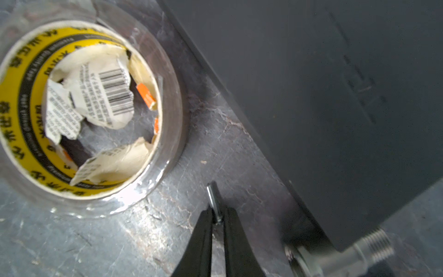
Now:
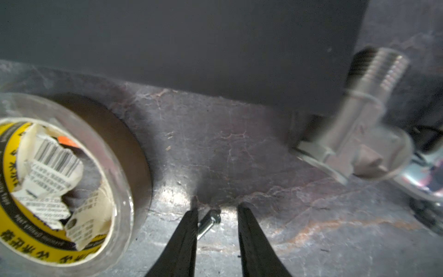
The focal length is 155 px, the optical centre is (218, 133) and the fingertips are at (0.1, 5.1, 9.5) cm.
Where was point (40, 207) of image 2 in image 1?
[58, 111]
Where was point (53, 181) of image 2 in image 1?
[99, 106]
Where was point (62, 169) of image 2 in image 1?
[114, 104]
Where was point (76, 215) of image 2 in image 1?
[98, 155]
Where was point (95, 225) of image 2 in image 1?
[95, 171]
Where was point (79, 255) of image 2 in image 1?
[53, 182]
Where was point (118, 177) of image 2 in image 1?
[164, 152]
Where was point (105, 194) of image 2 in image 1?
[126, 152]
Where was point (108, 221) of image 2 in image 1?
[105, 173]
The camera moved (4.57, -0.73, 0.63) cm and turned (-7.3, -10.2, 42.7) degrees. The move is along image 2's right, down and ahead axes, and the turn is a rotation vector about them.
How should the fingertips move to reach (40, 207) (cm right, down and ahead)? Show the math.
Same point in image 1: (58, 111)
Lens distortion: small
Without the rotation = (58, 111) rotated by (7.3, 10.2, -42.7) degrees = (123, 186)
Shift in x = 123 − 40 = 83 px
Pixels from centre = 123 − 218 = -95 px
Depth = (focal length × move right − pixels from centre × move ahead) / shift = (155 × 4.57 − (-95) × 0.63) / 83 = (708.35 − (-59.85)) / 83 = 768.2 / 83 = 9.3 cm
Right of the camera ≈ -10.7 cm
Down from the camera ≈ 4.1 cm
Offset = (right, down, depth) − fingertips = (-10.7, 4.1, 9.3) − (0.1, 5.1, 9.5) = (-10.8, -1.0, -0.2) cm
Is that point where the fingertips would close? no
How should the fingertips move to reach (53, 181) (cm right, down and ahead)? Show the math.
Same point in image 1: (99, 106)
Lens distortion: small
Without the rotation = (99, 106) rotated by (7.3, 10.2, -42.7) degrees = (141, 161)
Shift in x = 141 − 53 = 88 px
Pixels from centre = 141 − 218 = -77 px
Depth = (focal length × move right − pixels from centre × move ahead) / shift = (155 × 4.57 − (-77) × 0.63) / 88 = (708.35 − (-48.51)) / 88 = 756.86 / 88 = 8.6 cm
Right of the camera ≈ -9.1 cm
Down from the camera ≈ 2.5 cm
Offset = (right, down, depth) − fingertips = (-9.1, 2.5, 8.6) − (0.1, 5.1, 9.5) = (-9.2, -2.6, -0.9) cm
Is that point where the fingertips would close? no
